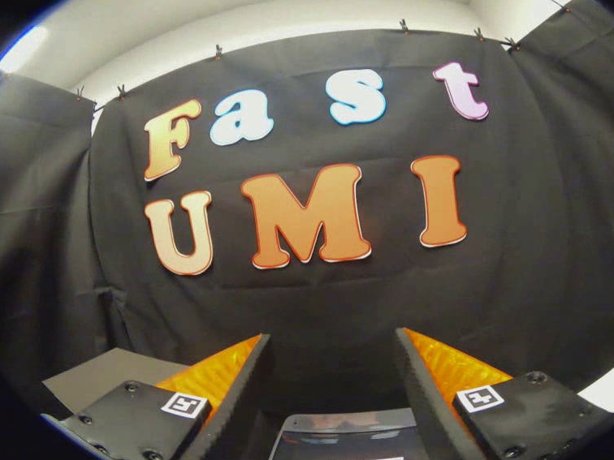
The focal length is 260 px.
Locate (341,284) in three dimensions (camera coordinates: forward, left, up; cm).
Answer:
(77.7, -10.3, -19.0)

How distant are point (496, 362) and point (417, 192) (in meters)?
0.876

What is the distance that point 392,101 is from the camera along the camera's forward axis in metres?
0.744

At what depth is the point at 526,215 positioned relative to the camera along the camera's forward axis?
0.678 metres

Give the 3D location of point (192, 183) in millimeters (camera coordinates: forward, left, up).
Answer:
(848, 406, 182)

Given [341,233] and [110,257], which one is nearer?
[341,233]

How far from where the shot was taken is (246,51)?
32.59 inches

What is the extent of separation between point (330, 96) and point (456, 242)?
0.695m

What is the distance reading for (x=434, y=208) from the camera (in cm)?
73.2

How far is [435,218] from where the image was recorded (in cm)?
73.2

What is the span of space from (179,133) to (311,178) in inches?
22.81

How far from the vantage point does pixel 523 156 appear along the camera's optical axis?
2.195 feet

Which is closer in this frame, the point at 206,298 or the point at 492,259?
the point at 492,259

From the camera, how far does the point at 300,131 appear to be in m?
0.796

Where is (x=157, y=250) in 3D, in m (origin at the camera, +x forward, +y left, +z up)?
(0.874, 0.568, -0.091)

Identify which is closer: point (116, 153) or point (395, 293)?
point (395, 293)

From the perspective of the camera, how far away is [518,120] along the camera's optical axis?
0.662m

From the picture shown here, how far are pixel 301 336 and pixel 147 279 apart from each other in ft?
2.140

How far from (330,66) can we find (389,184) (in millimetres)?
559

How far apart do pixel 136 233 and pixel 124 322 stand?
0.501 metres

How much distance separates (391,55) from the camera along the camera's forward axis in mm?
738
